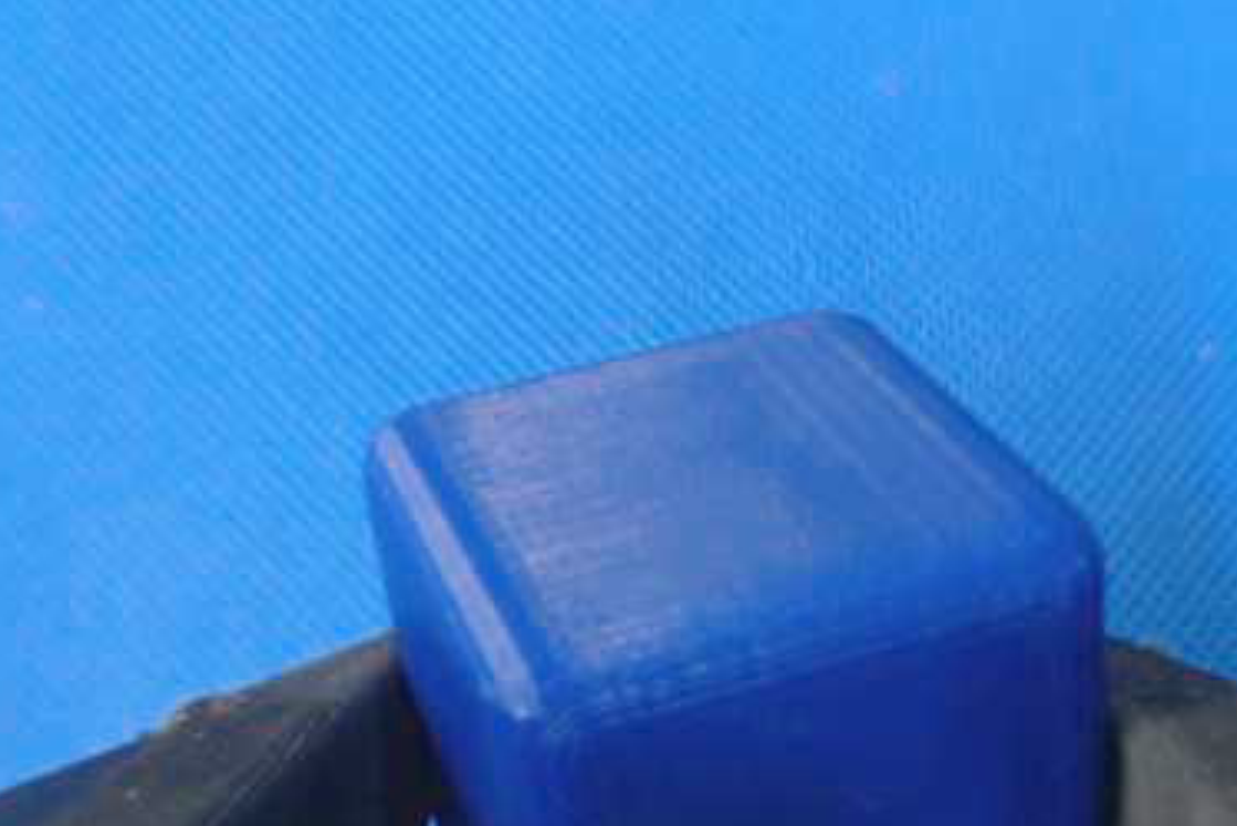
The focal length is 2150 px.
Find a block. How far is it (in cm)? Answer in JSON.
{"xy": [744, 728], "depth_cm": 11.7}
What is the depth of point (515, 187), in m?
0.198
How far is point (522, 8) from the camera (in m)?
0.203
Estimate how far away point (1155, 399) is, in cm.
19.3
